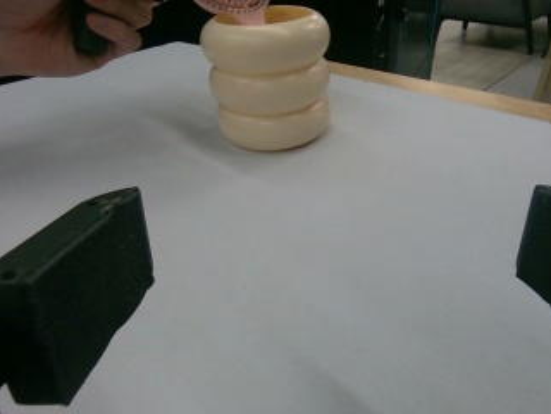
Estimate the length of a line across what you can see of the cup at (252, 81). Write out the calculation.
Physical size ~ 9.8 cm
Edges: (210, 89), (329, 69)
Size in pixels = sqrt((329 - 210)**2 + (89 - 69)**2) = 121 px
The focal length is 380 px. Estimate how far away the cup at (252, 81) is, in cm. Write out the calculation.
Distance from the camera = focal length * physical size / size in pixels = 380 * 9.8 / 121 = 30.8 cm
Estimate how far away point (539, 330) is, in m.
0.169
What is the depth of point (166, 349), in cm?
17.2
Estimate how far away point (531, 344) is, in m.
0.164
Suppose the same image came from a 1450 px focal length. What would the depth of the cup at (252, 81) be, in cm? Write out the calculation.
Distance from the camera = focal length * physical size / size in pixels = 1450 * 9.8 / 121 = 117.4 cm
